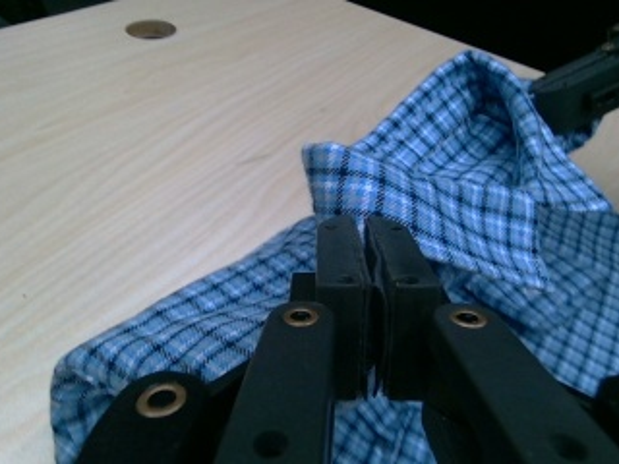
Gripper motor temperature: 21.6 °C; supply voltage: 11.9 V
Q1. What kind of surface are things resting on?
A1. They are on a pale tabletop with a wood grain look.

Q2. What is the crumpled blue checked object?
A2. It is a piece of cloth.

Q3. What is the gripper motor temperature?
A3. 21.6 °C

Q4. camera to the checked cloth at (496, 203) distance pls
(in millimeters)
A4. 159 mm

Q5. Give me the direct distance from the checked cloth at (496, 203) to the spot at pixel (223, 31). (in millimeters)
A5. 391 mm

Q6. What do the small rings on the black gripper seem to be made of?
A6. Brass-coloured metal

